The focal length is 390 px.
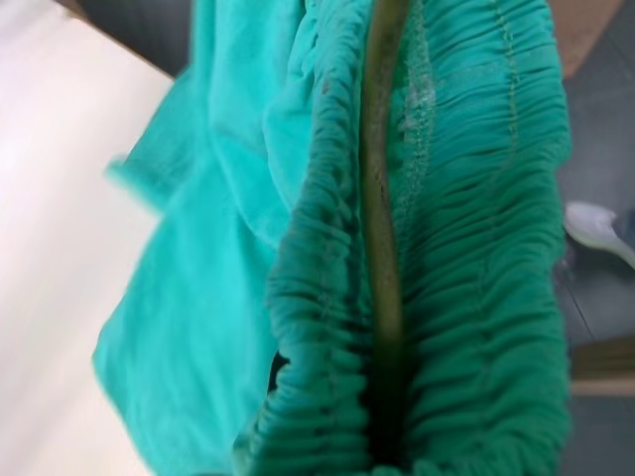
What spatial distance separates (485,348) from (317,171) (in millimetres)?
48

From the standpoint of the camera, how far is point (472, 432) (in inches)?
2.66

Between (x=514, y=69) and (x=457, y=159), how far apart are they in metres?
0.03

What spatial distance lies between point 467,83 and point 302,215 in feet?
0.17

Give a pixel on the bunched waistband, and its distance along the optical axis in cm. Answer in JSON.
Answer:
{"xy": [476, 249], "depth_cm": 8.3}

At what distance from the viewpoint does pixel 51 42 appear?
40.7 centimetres

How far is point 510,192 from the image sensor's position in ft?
0.28

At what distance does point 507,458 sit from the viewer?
0.202 feet

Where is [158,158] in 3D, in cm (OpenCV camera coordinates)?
(-9.6, -4.9, 24.3)

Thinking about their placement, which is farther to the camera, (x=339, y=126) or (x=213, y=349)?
(x=213, y=349)

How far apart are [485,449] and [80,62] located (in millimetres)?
469

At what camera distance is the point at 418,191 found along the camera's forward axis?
9.2 centimetres

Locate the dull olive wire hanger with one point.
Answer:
(382, 198)

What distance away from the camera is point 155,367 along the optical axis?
8.32 inches

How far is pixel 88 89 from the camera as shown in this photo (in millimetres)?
375

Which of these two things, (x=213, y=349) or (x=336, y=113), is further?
(x=213, y=349)

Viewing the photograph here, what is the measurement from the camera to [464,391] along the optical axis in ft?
0.23

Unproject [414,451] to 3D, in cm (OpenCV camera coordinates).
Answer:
(1.8, 3.9, 7.0)

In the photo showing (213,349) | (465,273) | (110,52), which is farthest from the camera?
(110,52)
